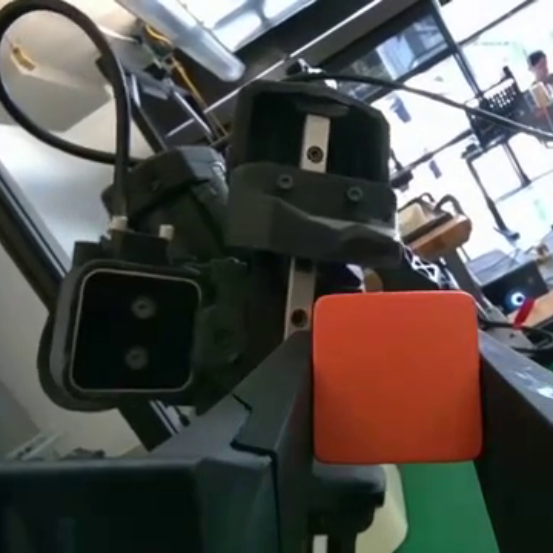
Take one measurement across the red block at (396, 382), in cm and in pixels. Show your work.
Actual span: about 3.1 cm
Endpoints: (394, 291), (399, 462)
Apparent span = sqrt((399 - 394)^2 + (462 - 291)^2) = 171 px
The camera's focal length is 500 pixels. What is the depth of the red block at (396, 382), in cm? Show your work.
Distance from the camera = focal length * actual span / apparent span = 500 * 3.1 / 171 = 9.1 cm
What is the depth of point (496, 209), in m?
3.66
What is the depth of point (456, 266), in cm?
155.7
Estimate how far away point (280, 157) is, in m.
0.19
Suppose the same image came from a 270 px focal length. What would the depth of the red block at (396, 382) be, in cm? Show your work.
Distance from the camera = focal length * actual span / apparent span = 270 * 3.1 / 171 = 4.9 cm
